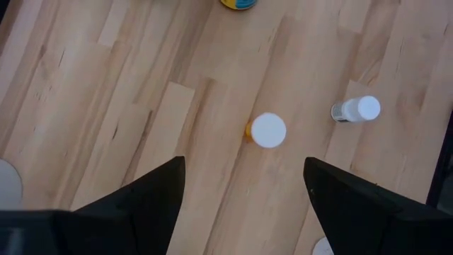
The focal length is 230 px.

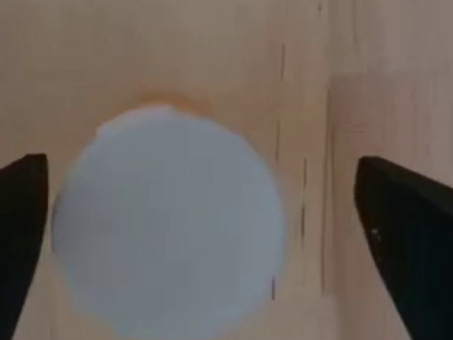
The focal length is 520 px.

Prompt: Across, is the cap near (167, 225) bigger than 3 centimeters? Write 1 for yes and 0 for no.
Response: 1

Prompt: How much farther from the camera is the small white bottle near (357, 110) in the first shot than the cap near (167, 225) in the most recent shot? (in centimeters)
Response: 21.8

